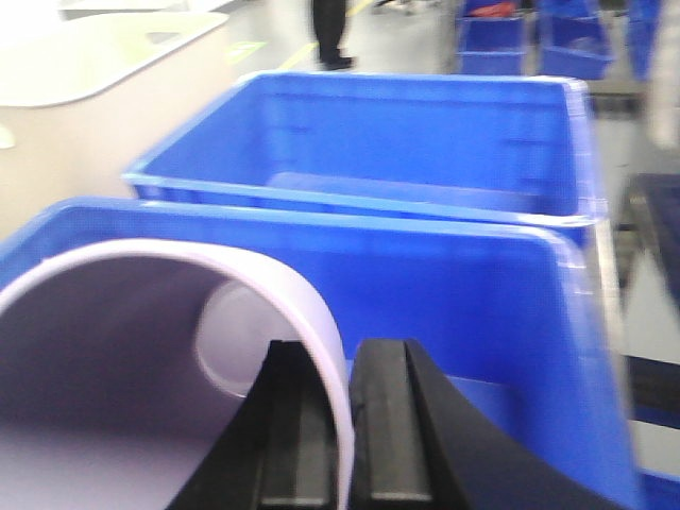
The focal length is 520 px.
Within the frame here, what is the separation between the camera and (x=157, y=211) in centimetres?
43.9

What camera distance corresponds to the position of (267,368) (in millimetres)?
106

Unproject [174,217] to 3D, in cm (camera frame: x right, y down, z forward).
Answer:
(-13.4, -1.6, 43.7)

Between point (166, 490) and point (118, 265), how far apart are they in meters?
0.06

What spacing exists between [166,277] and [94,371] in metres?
0.03

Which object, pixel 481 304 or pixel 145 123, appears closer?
pixel 481 304

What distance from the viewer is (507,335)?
0.42m

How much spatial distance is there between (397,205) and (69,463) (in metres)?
0.33

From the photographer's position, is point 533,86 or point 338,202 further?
point 533,86

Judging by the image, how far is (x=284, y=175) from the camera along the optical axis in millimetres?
785

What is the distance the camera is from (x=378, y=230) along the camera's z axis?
39.4 centimetres

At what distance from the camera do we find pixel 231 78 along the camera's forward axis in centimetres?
74.6

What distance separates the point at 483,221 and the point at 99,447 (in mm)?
321

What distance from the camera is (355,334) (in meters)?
0.46

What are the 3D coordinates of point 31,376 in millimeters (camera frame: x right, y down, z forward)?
(-69, 32, 120)

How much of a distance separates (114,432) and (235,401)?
48mm

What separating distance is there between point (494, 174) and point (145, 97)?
0.44 m

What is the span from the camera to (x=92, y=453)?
129 millimetres

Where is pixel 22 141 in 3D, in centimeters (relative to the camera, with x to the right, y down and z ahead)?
(-30.7, -9.3, 52.0)

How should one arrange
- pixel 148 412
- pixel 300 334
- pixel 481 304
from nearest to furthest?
pixel 300 334
pixel 148 412
pixel 481 304

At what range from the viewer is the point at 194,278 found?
163 mm

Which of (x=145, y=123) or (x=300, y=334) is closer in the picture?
(x=300, y=334)

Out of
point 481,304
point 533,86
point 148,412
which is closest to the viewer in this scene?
point 148,412
